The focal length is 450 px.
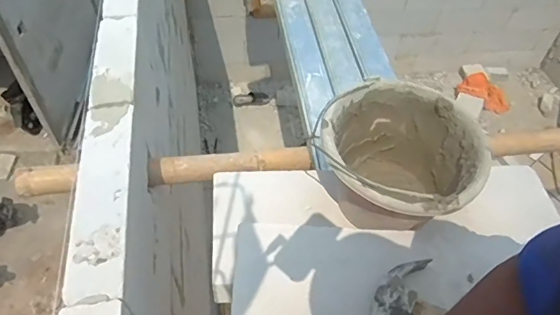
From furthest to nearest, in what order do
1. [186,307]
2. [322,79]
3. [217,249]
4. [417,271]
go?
[186,307], [322,79], [217,249], [417,271]

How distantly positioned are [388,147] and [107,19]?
653 millimetres

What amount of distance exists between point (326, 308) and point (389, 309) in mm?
78

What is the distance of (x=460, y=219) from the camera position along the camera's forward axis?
2.459 feet

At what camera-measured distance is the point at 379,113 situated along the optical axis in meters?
0.751

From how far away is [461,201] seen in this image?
1.877ft

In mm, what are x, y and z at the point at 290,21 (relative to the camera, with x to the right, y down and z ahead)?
(28, -373, 1216)

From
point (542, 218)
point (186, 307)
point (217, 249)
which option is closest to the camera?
point (217, 249)

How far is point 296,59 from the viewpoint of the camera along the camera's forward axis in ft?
3.649

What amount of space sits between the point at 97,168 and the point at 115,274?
0.185m

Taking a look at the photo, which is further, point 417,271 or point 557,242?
point 417,271

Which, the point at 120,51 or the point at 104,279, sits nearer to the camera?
the point at 104,279

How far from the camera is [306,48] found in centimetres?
114.4

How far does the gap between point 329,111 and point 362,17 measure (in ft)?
2.307

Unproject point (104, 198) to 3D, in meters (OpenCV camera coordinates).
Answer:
(-0.259, 0.060, 0.678)

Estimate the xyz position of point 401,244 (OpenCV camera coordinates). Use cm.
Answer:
(17.0, 12.2, 61.7)

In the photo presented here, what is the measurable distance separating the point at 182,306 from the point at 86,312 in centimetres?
66.7

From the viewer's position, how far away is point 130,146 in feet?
2.441

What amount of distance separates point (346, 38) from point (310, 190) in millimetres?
574

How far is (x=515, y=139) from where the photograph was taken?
104.0 centimetres

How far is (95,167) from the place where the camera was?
2.339 feet

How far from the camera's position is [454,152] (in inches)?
27.39

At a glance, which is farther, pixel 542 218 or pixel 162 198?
pixel 162 198
